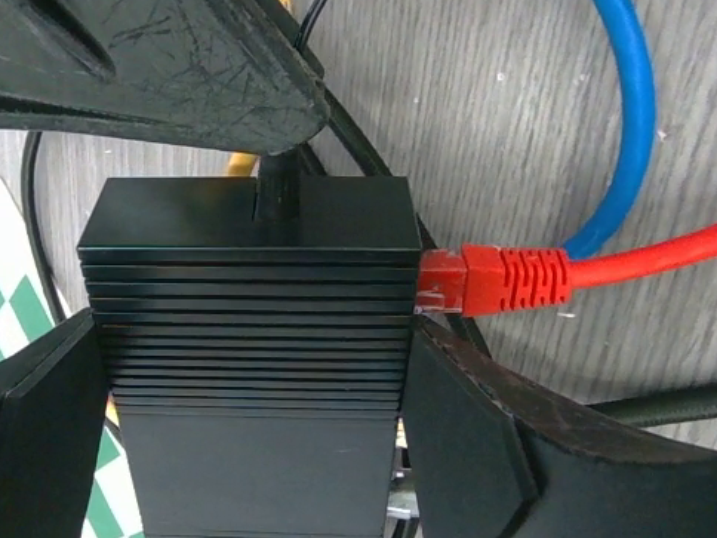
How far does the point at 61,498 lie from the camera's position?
103 mm

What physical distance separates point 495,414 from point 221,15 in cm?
6.8

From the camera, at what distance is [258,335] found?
5.09 inches

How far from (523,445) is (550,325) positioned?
3.79 inches

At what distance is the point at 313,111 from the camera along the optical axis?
0.105m

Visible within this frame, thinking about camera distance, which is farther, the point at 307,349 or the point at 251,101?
the point at 307,349

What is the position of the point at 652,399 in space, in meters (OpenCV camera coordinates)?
(0.068, 0.030, 0.162)

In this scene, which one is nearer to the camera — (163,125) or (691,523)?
(691,523)

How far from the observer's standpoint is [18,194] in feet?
1.016

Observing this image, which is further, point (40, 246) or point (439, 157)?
point (40, 246)

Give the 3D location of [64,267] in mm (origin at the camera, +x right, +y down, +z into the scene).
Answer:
(-146, 0, 301)

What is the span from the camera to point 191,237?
11.8 cm

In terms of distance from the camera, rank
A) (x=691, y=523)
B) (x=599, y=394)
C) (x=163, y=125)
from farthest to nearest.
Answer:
(x=599, y=394)
(x=163, y=125)
(x=691, y=523)

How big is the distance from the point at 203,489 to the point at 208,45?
111 millimetres

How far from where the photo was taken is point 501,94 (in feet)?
0.531

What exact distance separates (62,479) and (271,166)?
2.62 inches

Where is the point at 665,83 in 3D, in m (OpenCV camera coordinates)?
(0.064, -0.039, 0.143)

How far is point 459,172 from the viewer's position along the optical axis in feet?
0.568

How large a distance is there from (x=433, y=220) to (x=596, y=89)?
0.052 m

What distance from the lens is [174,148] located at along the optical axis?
233 mm

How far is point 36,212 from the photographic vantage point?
0.303m

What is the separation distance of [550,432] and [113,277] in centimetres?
8.2

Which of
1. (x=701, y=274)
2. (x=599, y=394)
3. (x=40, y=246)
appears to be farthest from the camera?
(x=40, y=246)
